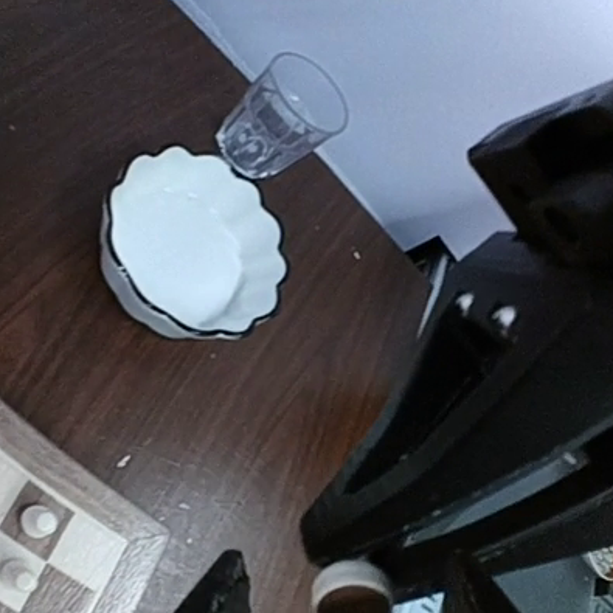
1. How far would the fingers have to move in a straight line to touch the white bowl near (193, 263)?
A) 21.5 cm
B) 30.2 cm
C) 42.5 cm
B
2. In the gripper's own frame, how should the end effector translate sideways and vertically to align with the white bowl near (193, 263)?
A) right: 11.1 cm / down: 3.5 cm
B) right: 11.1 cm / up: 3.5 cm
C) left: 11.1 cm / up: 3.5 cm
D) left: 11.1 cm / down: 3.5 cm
D
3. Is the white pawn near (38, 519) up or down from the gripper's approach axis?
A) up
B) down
B
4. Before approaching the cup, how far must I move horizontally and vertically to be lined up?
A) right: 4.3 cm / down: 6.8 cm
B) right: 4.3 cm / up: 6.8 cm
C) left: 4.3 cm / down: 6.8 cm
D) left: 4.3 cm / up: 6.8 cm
D
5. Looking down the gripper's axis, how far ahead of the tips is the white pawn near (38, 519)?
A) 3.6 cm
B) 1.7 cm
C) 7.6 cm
C
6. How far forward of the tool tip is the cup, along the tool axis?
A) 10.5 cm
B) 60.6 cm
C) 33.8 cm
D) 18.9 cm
C
